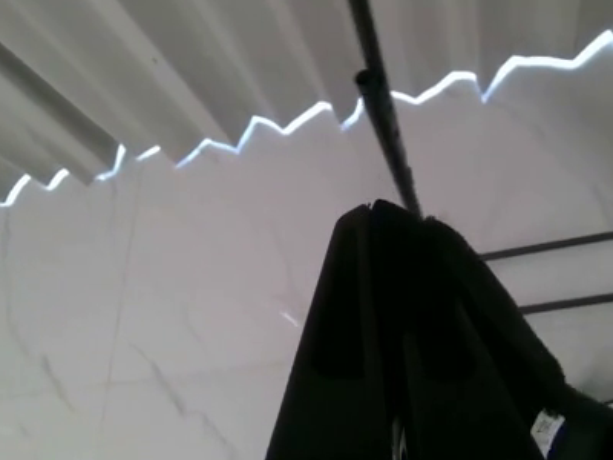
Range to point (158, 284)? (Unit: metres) 1.41 metres
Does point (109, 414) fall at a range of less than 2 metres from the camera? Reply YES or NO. YES
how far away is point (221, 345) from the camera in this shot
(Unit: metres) 1.27 metres
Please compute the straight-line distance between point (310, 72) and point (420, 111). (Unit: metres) 0.32 metres
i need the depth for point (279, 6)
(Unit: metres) 1.14 metres
